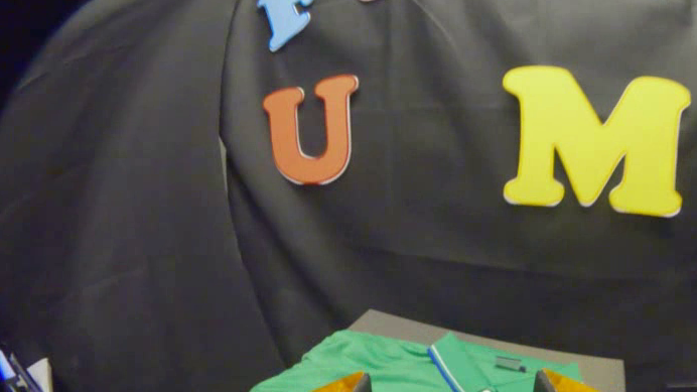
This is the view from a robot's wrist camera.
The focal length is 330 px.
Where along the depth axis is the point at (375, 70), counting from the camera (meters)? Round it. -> The camera sees the point at (375, 70) at a depth of 0.70 m.
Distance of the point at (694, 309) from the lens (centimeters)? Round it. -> In this image, the depth of the point at (694, 309) is roughly 38 cm.
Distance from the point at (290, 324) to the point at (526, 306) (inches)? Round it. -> A string stretched from the point at (526, 306) to the point at (290, 324) would measure 31 in.
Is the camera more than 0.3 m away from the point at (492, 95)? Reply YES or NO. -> YES
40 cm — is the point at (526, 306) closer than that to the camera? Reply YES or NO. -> NO
